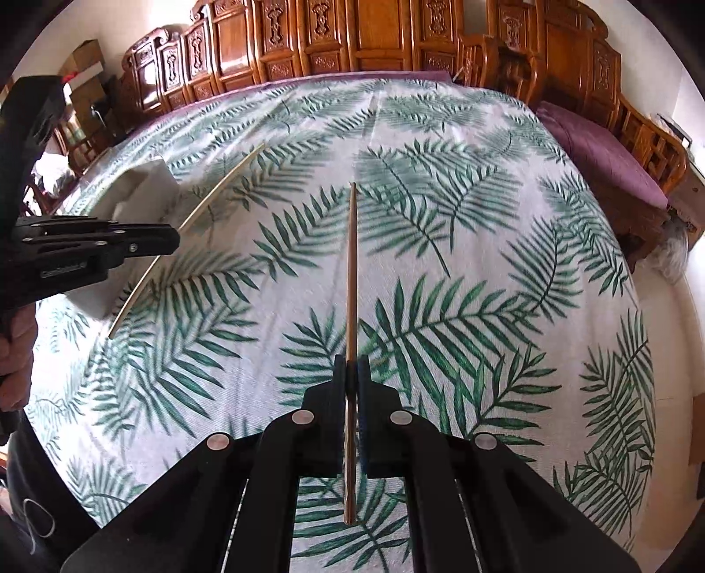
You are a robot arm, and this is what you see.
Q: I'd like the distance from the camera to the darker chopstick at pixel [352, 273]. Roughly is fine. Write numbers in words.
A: fifteen centimetres
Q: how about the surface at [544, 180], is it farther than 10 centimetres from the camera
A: yep
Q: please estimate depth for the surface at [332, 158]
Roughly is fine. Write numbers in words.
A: twenty-seven centimetres
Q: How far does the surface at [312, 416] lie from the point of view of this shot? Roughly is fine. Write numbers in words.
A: seven centimetres
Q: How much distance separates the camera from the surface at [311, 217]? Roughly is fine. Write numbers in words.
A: twenty-two centimetres
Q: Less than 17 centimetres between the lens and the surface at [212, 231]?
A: nope
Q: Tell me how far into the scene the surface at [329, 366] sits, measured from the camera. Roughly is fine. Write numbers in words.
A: sixteen centimetres
